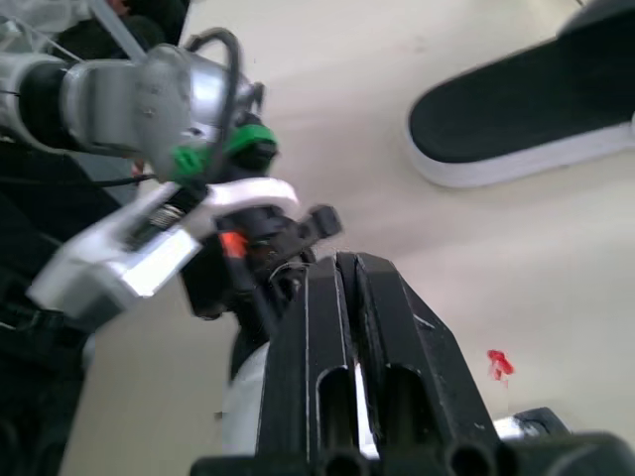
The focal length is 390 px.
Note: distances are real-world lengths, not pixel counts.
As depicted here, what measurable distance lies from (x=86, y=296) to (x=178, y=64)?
13.1cm

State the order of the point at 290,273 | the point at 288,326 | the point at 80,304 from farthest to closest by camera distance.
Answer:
the point at 290,273, the point at 80,304, the point at 288,326

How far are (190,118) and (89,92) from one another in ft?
0.33

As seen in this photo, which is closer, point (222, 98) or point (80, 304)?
point (80, 304)

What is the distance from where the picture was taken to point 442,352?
0.07 meters

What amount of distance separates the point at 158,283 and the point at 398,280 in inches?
3.74

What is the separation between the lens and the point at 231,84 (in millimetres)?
200

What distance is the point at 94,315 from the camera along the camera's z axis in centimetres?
13.4

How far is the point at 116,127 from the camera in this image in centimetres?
23.3

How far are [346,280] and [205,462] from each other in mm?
45

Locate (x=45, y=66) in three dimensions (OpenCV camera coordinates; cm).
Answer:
(-19.5, -12.5, 26.9)

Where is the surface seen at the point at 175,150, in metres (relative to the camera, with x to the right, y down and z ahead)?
(-0.074, -0.047, 0.198)

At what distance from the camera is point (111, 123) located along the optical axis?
0.23 meters

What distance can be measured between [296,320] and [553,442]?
1.67 inches

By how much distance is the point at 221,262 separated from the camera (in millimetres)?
163

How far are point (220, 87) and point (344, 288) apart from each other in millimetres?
160

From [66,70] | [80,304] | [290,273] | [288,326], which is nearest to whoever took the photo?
[288,326]

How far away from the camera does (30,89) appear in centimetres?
26.3

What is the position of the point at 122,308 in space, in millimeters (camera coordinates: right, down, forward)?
(-67, 23, 130)

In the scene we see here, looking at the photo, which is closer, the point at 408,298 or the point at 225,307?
the point at 408,298

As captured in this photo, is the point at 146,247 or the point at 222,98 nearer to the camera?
the point at 146,247

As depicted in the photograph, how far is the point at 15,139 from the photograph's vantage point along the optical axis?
0.29 m

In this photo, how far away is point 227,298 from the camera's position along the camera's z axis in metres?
0.17
